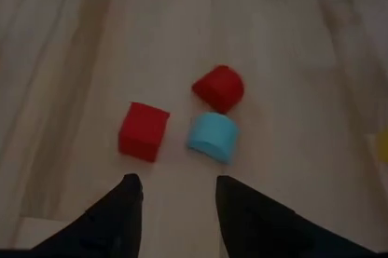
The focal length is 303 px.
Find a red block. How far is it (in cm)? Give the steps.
Location: (218, 87)
Opposite edges: (206, 73), (236, 104)
Apparent span = √((236 − 206)² + (104 − 73)²) = 43 px
Actual span ≈ 3.8 cm
Distance from the camera = focal length × actual span ÷ apparent span = 303 × 3.8 ÷ 43 = 26.8 cm
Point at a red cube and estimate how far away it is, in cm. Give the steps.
Location: (142, 131)
Opposite edges: (133, 156), (150, 106)
Apparent span = √((150 − 133)² + (156 − 106)²) = 53 px
Actual span ≈ 4.0 cm
Distance from the camera = focal length × actual span ÷ apparent span = 303 × 4.0 ÷ 53 = 22.9 cm
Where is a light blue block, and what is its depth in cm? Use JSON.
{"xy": [212, 136], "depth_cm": 23.3}
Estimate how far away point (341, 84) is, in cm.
30.3
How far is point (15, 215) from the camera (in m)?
0.204
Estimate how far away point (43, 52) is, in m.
0.279
